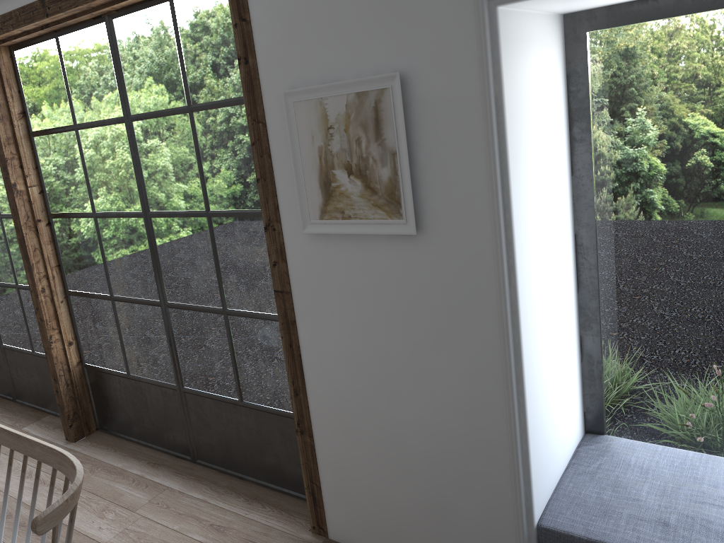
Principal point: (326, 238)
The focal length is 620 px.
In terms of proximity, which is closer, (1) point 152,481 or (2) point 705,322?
(2) point 705,322

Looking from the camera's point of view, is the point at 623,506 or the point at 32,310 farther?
the point at 32,310

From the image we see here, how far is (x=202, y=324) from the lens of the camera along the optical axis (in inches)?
111

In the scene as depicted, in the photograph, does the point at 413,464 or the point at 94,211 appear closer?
the point at 413,464

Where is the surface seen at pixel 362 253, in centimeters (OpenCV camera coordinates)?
(12, 5, 201)

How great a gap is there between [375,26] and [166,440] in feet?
7.81

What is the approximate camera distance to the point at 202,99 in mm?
2463

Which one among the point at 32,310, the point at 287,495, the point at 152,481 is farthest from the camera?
the point at 32,310

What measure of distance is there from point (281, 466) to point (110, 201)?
1.46 m

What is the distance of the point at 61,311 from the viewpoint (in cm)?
342

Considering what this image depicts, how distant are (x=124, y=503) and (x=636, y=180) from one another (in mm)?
2525

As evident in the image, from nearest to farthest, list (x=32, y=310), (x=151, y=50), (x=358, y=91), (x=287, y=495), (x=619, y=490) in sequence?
1. (x=358, y=91)
2. (x=619, y=490)
3. (x=151, y=50)
4. (x=287, y=495)
5. (x=32, y=310)

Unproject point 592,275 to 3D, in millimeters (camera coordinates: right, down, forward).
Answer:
(931, 131, 2183)

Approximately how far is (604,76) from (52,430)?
343 centimetres

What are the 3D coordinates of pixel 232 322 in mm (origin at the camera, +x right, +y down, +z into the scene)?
(-398, 361, 2683)

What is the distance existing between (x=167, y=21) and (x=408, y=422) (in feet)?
5.81

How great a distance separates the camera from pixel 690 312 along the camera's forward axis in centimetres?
204

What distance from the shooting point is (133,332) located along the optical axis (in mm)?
3150

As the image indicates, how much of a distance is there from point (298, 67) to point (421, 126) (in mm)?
470

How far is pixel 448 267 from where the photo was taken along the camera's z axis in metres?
1.84

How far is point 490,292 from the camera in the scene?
5.84 feet

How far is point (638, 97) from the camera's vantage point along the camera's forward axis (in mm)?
1974

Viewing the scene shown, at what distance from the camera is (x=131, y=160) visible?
9.26 ft
